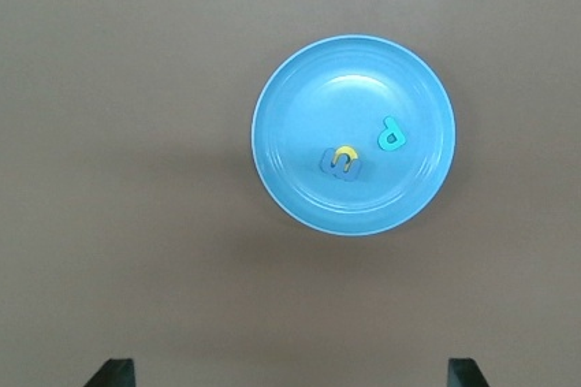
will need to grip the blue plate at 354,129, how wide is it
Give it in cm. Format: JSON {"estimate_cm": 19.7}
